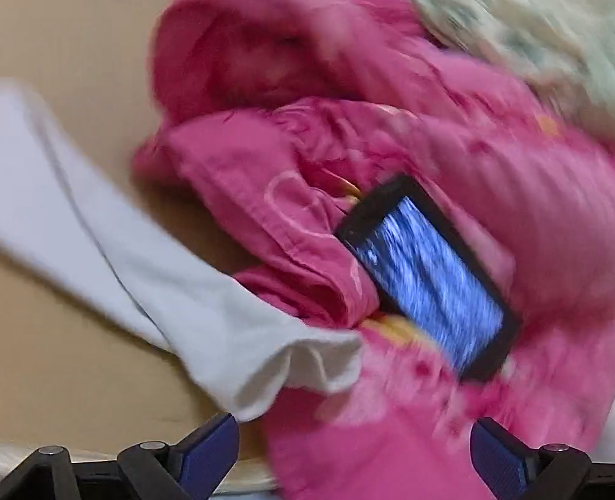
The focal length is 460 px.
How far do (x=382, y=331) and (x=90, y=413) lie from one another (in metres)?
0.165

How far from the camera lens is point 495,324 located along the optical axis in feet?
1.055

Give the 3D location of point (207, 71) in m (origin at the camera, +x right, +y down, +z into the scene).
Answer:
(-0.077, -0.135, 0.326)

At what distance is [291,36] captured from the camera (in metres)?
0.332

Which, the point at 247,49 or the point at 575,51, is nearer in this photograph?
the point at 247,49

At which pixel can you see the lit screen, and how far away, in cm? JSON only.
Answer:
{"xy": [431, 280], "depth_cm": 30.9}

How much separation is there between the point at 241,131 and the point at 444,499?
0.253 metres

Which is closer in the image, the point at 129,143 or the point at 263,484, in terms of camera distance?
the point at 263,484

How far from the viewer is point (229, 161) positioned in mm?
289

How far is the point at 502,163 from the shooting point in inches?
13.81

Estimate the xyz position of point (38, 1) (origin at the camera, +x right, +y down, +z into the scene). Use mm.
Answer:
(-384, -360, 502)

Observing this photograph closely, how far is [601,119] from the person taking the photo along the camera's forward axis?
2.208 ft

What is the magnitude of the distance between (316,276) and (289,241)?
29 millimetres

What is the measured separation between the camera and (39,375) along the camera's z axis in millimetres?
179

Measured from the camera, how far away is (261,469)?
202mm

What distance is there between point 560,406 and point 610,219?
0.181 meters

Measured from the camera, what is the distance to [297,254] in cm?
27.2
